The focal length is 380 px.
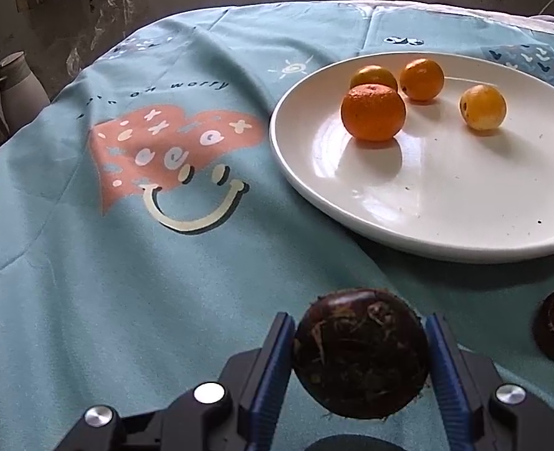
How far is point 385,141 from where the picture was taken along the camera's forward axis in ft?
0.887

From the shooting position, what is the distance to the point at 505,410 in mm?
62

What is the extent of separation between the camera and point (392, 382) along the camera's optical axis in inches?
3.81

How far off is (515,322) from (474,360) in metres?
0.107

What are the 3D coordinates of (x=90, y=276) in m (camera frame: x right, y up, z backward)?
(-0.115, -0.030, -0.212)

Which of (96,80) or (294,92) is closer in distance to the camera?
(294,92)

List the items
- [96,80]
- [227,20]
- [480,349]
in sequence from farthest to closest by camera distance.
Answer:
[227,20] → [96,80] → [480,349]

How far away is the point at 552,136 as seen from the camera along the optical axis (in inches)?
9.83

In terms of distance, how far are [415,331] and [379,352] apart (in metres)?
0.013

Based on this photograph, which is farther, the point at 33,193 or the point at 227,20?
the point at 227,20

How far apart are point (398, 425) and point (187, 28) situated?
56.6 centimetres

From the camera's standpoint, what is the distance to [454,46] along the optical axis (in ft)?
1.322

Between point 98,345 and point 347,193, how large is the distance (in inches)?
6.68

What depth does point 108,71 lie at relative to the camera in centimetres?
44.5

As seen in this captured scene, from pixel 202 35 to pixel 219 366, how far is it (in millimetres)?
411

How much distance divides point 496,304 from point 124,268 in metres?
0.207

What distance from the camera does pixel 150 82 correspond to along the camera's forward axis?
1.317ft

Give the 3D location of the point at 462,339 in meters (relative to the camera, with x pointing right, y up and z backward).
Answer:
(0.086, -0.055, -0.160)

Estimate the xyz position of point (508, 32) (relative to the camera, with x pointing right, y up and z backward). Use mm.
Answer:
(333, 298, -446)

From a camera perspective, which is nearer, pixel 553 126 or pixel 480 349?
pixel 480 349

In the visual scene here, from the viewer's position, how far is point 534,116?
0.879 feet

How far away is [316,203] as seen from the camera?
0.194 meters

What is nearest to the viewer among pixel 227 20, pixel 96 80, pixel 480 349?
pixel 480 349
